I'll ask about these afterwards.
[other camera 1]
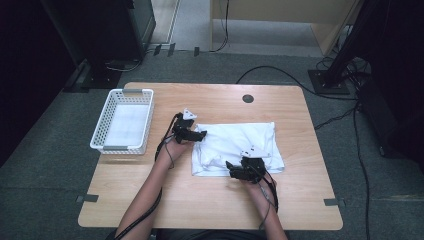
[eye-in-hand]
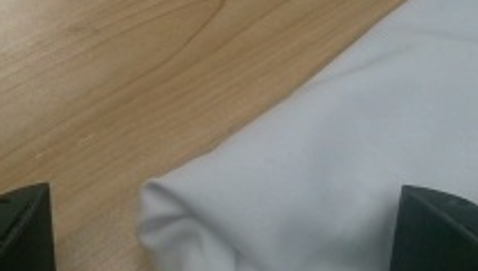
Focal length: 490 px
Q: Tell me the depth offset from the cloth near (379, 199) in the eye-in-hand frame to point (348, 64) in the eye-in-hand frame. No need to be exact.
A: 0.03m.
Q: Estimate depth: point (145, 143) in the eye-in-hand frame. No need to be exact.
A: 0.12m.
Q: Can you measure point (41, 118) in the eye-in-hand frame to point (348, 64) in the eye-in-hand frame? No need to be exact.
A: 0.08m.
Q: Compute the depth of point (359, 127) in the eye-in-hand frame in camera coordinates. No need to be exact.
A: 0.10m.
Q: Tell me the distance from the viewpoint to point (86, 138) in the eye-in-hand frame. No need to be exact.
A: 0.12m.
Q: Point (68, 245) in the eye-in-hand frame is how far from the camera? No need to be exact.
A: 0.10m.
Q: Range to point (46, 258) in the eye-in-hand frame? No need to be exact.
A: 0.08m.
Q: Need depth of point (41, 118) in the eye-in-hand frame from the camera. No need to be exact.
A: 0.12m.
